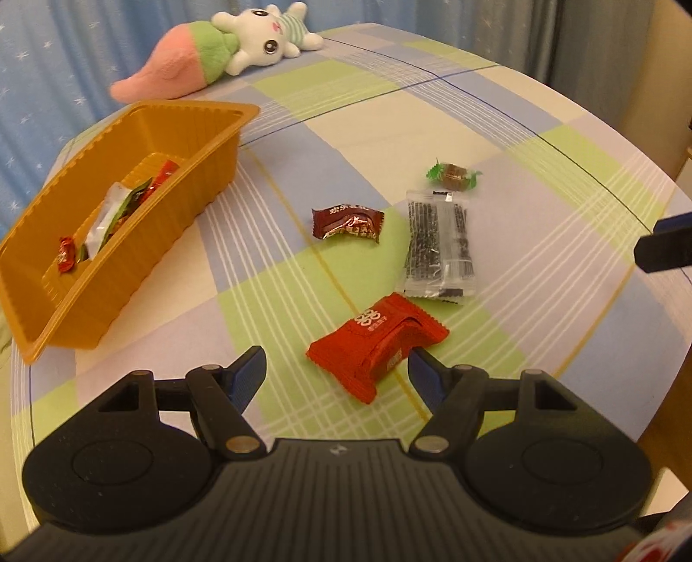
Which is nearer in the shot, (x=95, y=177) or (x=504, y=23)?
(x=95, y=177)

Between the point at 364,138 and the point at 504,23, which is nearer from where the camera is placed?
the point at 364,138

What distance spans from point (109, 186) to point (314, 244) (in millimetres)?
278

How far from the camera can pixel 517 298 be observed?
0.629 feet

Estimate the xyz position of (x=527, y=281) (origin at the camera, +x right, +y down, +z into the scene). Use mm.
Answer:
(132, 5, 197)

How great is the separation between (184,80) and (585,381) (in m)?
0.613

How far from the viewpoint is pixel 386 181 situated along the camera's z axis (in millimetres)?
267

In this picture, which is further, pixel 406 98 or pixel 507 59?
pixel 507 59

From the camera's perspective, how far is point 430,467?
5.2 centimetres

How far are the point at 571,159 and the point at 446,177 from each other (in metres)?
0.175

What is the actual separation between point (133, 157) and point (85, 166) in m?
0.067

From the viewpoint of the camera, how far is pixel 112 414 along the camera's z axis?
6.0cm

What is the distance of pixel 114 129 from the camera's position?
0.943 feet

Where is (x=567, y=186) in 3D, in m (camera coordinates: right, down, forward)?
(0.222, -0.084, 0.246)

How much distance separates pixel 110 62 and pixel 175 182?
2.058ft

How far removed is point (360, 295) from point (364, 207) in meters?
0.073

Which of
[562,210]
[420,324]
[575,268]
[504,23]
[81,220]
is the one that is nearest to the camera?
[420,324]

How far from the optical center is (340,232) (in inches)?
8.95

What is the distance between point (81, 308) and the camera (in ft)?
0.547

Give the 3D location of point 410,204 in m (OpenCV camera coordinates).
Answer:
(0.053, -0.051, 0.230)

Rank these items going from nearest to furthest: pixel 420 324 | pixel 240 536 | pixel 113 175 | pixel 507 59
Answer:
pixel 240 536, pixel 420 324, pixel 113 175, pixel 507 59

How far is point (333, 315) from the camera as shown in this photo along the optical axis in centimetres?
20.1

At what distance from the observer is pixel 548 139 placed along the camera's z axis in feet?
0.952
